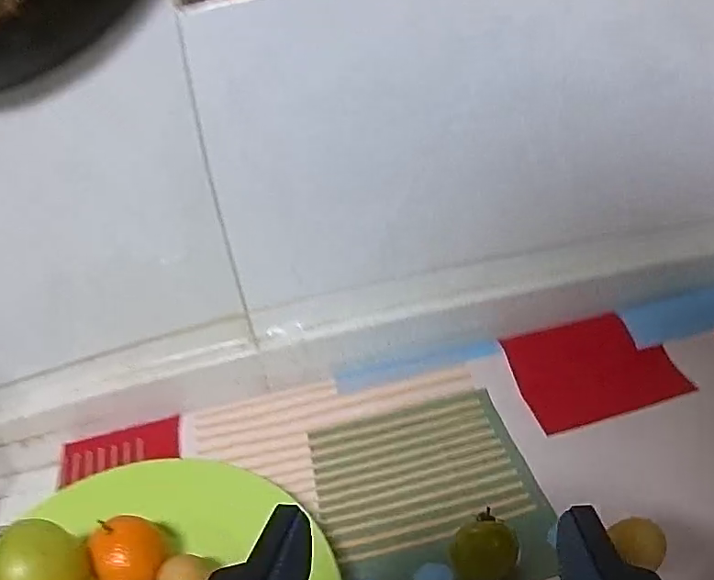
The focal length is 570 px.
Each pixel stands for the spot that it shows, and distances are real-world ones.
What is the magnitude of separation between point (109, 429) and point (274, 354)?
12.1cm

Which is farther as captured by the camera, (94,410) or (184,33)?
(94,410)

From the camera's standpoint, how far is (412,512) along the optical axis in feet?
0.822

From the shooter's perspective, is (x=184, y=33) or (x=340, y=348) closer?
(x=184, y=33)

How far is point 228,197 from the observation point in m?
0.312

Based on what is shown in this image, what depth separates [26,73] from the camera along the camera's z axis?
0.252 metres

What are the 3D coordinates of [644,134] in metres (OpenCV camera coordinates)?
(0.185, -0.109, 0.329)

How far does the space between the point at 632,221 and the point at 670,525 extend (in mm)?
218

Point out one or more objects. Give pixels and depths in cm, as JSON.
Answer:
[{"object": "small yellow fruit", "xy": [640, 541], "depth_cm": 18.4}, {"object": "small green fruit", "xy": [484, 551], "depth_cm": 20.0}, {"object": "patterned mat", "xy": [422, 457], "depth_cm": 28.2}]

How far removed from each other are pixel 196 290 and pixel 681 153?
331 mm

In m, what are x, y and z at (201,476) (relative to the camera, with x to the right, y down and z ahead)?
(-0.083, 0.094, 0.274)

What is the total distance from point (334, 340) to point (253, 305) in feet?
0.178

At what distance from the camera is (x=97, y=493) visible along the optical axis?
0.276m

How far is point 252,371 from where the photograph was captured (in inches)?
13.41

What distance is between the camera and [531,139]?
12.69 inches

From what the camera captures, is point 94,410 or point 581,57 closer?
point 581,57

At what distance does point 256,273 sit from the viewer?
0.333 m

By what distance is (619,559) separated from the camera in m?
0.084
